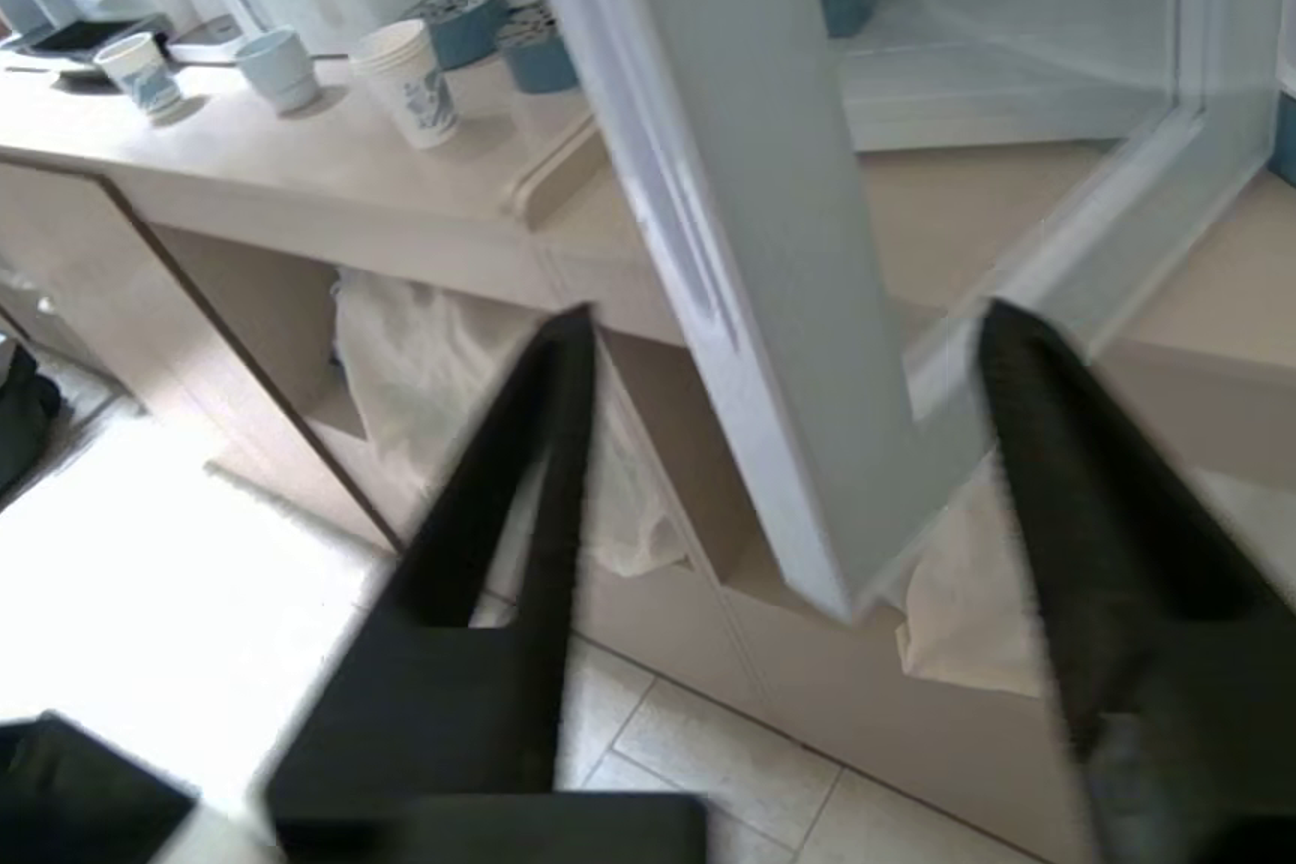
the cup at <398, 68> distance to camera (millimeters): 873
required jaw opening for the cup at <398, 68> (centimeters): 6.6
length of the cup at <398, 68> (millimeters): 113
